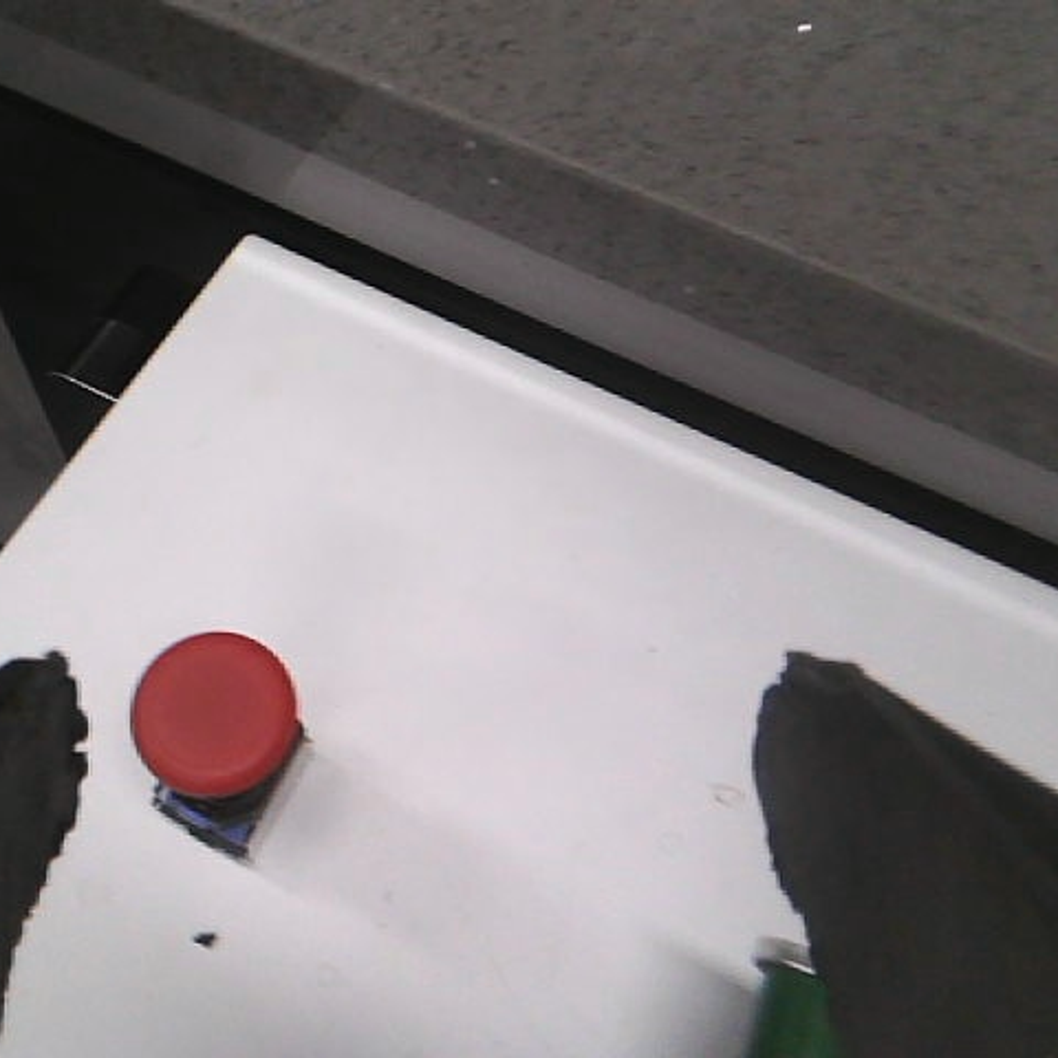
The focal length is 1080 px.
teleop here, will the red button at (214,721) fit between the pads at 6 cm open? yes
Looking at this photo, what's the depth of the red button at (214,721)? ~24.7 cm
